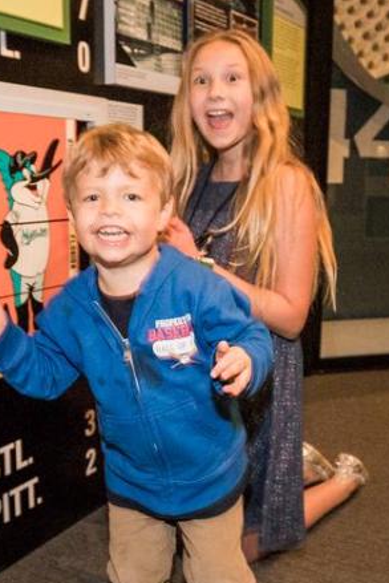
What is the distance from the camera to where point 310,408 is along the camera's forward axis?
296 cm

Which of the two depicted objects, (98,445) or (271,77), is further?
(98,445)

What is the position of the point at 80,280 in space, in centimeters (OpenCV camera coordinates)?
(-20, -2, 123)

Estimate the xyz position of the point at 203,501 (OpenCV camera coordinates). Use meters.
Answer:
(0.02, 0.36, 1.23)

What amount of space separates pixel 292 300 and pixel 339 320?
226cm

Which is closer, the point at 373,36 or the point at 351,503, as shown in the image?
the point at 351,503

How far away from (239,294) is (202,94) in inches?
23.7

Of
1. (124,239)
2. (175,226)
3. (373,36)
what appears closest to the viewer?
(124,239)

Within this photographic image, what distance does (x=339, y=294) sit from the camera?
12.4 ft

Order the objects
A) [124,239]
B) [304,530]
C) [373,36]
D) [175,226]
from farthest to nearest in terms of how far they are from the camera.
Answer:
1. [373,36]
2. [304,530]
3. [175,226]
4. [124,239]

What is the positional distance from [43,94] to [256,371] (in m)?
0.94

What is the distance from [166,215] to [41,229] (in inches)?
23.9

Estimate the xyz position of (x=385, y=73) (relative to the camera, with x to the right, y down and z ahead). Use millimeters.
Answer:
(882, -1005, 3282)

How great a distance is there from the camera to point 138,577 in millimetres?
1333

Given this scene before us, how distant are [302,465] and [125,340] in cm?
80

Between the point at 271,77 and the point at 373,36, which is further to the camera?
the point at 373,36

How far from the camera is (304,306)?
1617 mm

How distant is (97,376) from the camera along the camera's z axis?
1.21m

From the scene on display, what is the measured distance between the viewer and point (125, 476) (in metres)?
1.27

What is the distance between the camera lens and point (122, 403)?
1.20 m

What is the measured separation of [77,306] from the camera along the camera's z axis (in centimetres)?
121

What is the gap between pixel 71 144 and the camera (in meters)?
1.76

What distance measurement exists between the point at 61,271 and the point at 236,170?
1.65 feet
